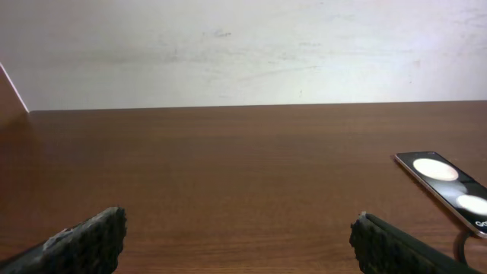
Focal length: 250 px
The phone left of the gripper? Reply YES or NO. NO.
Would the phone remain out ahead of the end effector after it moves 10 centimetres forward? Reply YES or NO. YES.
